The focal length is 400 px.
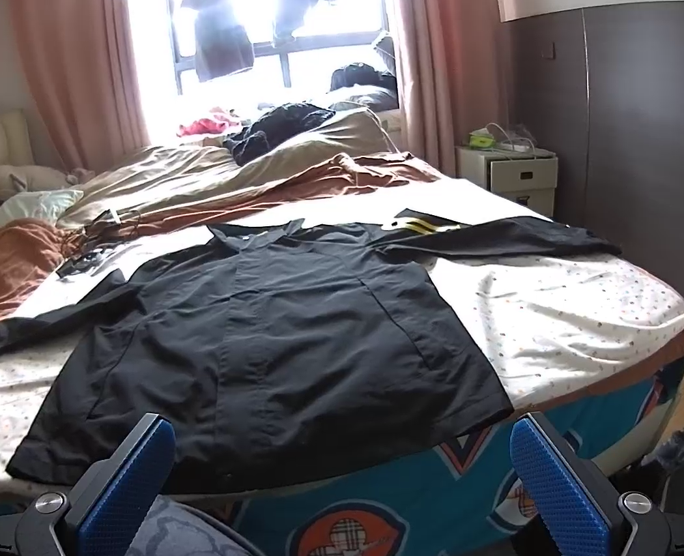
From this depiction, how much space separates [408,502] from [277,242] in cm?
58.5

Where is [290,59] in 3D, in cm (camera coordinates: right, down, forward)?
(-35.6, -154.3, 252.2)

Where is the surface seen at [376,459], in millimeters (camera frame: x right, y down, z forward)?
(32, 169, 347)

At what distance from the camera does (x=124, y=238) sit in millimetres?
1100

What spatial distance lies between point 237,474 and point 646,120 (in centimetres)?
166.8

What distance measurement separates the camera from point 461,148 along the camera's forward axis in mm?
1804

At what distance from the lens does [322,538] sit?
0.425m

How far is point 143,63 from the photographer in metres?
1.606

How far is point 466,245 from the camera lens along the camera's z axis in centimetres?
69.7

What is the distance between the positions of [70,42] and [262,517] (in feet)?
6.939

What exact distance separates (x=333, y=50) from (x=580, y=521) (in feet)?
9.814

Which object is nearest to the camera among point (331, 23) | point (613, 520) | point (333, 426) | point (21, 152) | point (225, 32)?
point (613, 520)

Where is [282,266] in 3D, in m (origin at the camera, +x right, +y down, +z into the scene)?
(-0.110, -0.022, 0.742)

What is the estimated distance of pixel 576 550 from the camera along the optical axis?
6.4cm

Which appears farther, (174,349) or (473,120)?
(473,120)

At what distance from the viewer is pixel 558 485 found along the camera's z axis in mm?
79

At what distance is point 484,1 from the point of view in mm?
1651

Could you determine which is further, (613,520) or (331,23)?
(331,23)

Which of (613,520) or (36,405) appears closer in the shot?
(613,520)

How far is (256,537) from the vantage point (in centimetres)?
40.7

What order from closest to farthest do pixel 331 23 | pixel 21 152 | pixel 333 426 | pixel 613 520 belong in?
pixel 613 520
pixel 333 426
pixel 21 152
pixel 331 23

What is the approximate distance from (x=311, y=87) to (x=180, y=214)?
1867 millimetres

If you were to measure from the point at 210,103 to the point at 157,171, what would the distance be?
901 millimetres
